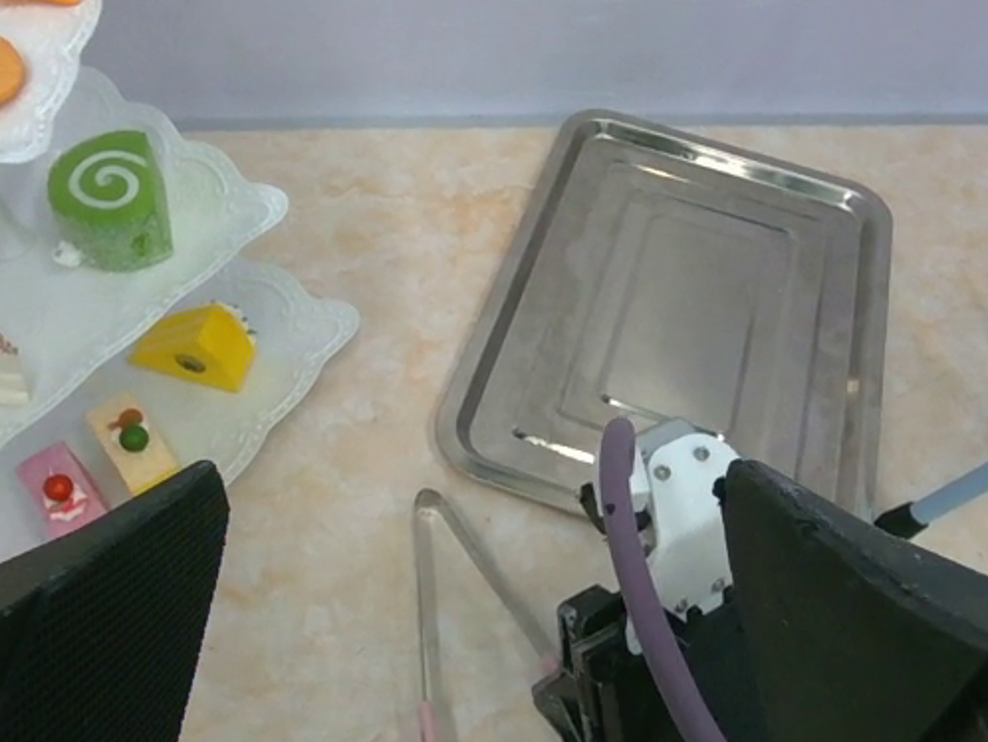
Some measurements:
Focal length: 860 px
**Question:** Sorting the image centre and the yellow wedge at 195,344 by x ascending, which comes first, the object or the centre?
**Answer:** The object

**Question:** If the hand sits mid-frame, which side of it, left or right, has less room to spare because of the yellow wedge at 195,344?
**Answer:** Left

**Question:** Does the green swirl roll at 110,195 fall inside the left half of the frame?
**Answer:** Yes

